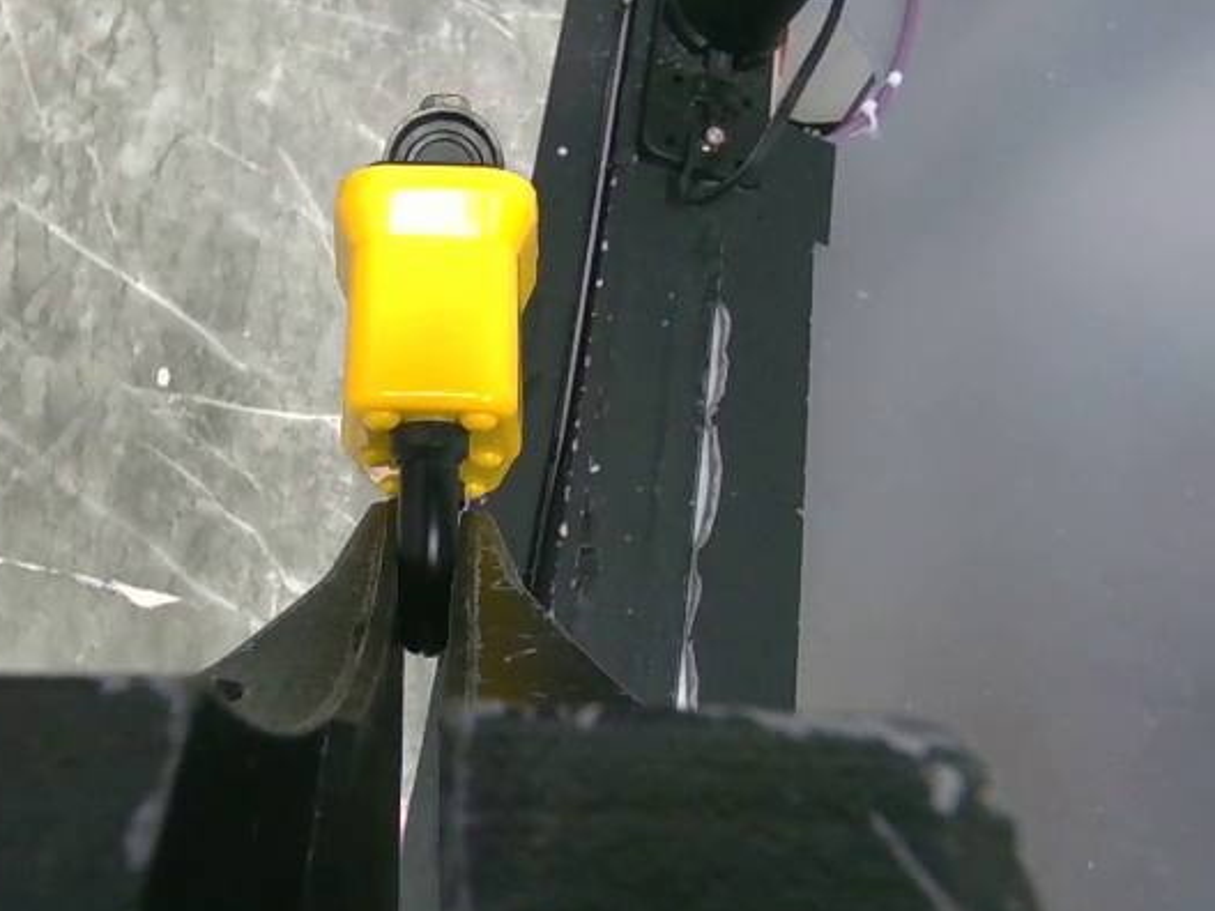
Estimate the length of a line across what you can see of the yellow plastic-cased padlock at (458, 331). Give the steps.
True size ≈ 2.2 cm
Opposite edges: (348, 331), (518, 331)
Size in the image = 518 - 348 = 170 px
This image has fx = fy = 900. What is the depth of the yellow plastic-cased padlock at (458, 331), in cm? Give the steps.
Depth = focal length × true size / size in the image = 900 × 2.2 / 170 = 11.6 cm
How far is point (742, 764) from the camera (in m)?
0.033
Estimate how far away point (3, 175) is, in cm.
36.9
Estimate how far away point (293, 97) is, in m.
0.416
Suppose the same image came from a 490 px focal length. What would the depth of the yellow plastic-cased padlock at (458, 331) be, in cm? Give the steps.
Depth = focal length × true size / size in the image = 490 × 2.2 / 170 = 6.3 cm
